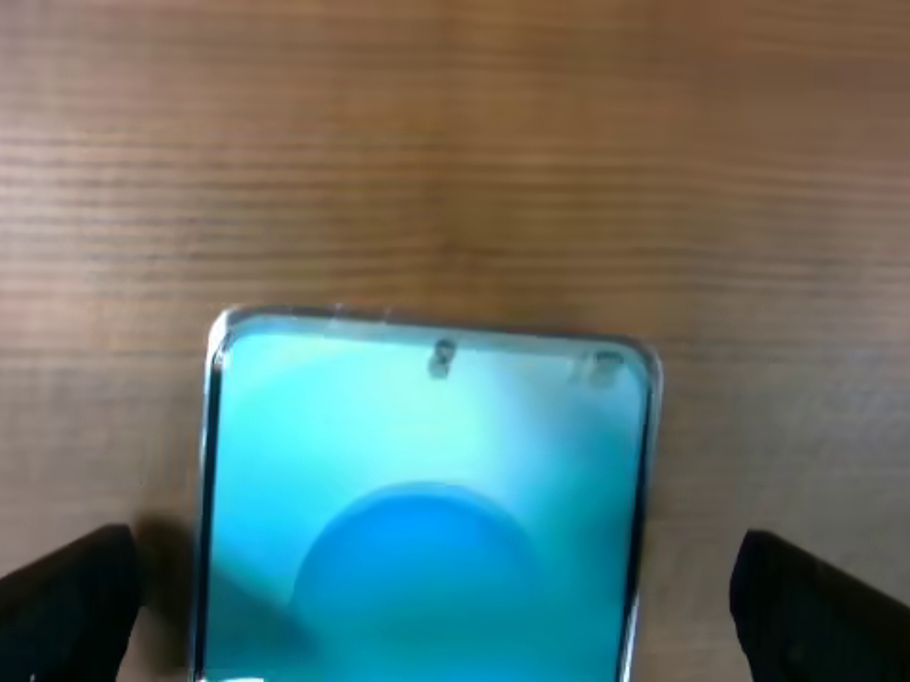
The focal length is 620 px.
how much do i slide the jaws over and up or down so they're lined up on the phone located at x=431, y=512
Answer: Left by 0.2cm, up by 0.3cm
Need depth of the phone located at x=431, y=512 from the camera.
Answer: About 10.1cm
